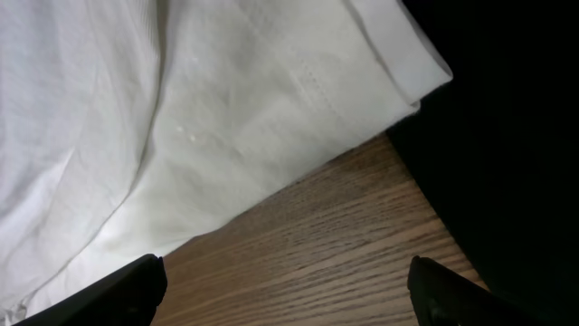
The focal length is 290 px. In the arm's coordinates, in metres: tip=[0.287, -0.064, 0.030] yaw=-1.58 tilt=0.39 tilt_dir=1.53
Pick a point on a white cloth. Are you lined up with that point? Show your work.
White cloth: pixel (266, 85)
Where the gripper would land: (323, 204)
Gap right in the picture ≈ -0.027 m
Gap up in the picture ≈ 0.050 m
Picture right, in the arm's axes = (cos(yaw), sin(yaw)) = (cos(-1.58), sin(-1.58)) = (-0.009, -1.000)
Picture up, in the arm's axes = (-sin(yaw), cos(yaw)) = (1.000, -0.009)
Move = gap right · picture right + gap up · picture up = -0.027 · (-0.009, -1.000) + 0.050 · (1.000, -0.009) = (0.050, 0.027) m
New position = tip + move = (0.287, -0.064) + (0.050, 0.027) = (0.337, -0.037) m
Length of the move = √(0.050² + 0.027²) = 0.057 m
Lined up (within 0.02 m)? 0.057 ≥ 0.02, so no
